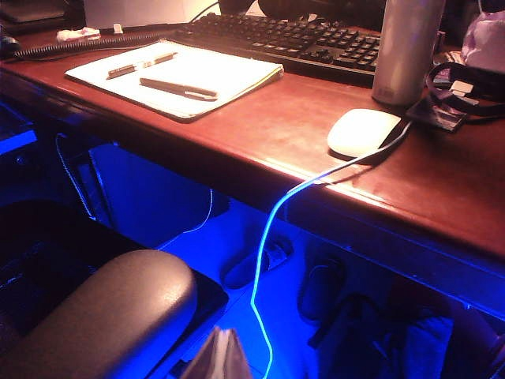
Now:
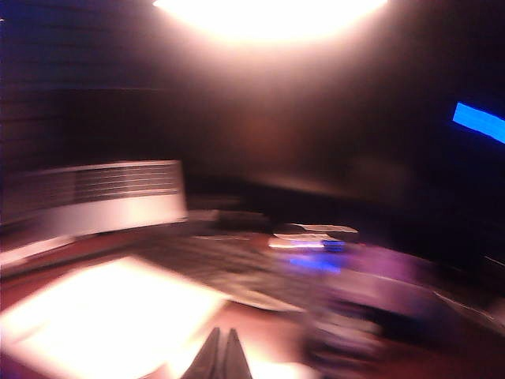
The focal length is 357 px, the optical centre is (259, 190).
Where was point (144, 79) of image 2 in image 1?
out of view
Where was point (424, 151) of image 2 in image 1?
out of view
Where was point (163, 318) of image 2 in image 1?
[246, 77]
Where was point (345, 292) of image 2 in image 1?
[476, 61]
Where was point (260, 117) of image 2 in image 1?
out of view
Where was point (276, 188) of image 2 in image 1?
out of view
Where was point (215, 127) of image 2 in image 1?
out of view
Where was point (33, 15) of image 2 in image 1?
out of view
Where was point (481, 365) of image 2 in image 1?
out of view
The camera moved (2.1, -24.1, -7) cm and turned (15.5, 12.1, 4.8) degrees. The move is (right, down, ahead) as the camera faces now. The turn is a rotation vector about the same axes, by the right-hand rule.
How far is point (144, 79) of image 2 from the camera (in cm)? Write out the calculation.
In image 1: out of view, so can't triangulate
Estimated depth ≈ 89.1 cm
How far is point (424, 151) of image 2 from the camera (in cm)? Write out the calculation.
In image 1: out of view, so can't triangulate
Estimated depth ≈ 78.3 cm
